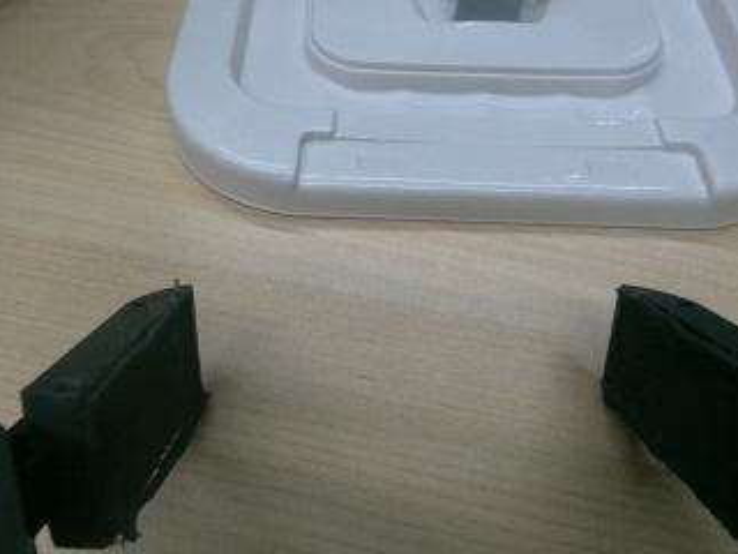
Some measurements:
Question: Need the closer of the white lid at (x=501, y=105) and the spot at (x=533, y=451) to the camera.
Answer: the spot at (x=533, y=451)

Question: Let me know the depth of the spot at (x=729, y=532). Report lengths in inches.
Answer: 2.6 in

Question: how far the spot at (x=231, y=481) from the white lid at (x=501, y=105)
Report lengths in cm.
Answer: 11.0 cm

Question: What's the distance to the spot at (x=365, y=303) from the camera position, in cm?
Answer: 11.1 cm

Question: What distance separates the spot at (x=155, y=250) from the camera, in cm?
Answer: 11.7 cm

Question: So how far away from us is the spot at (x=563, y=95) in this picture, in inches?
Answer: 5.3 in

